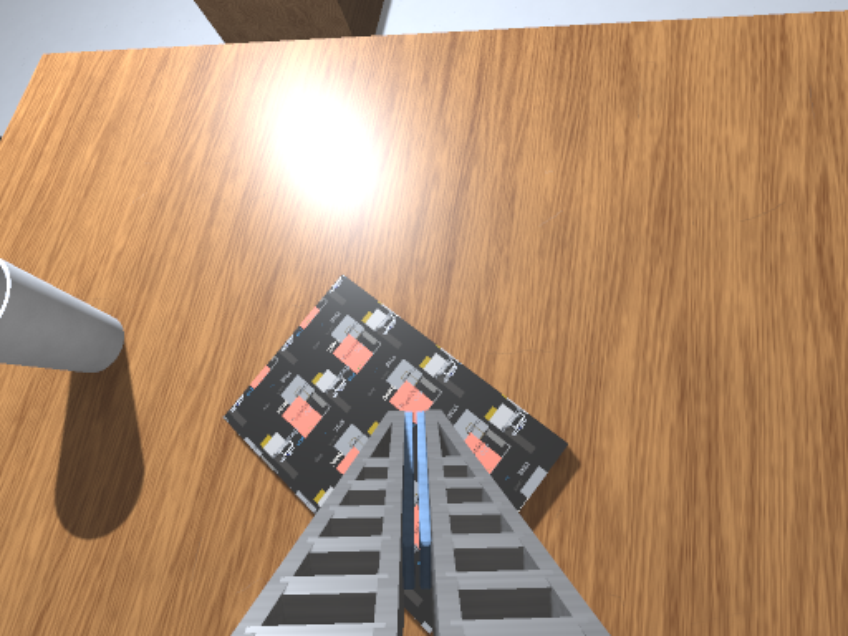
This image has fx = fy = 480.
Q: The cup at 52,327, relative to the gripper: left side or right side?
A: Should be left.
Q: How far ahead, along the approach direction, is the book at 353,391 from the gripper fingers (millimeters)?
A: 205 mm.
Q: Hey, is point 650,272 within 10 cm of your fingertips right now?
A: nope
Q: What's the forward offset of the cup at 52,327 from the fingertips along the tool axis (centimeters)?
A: 23.1 cm along the approach axis.
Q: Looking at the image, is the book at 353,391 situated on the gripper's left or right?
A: I'm going with left.
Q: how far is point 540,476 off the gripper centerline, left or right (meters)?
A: Best guess: 0.077 m to the right.
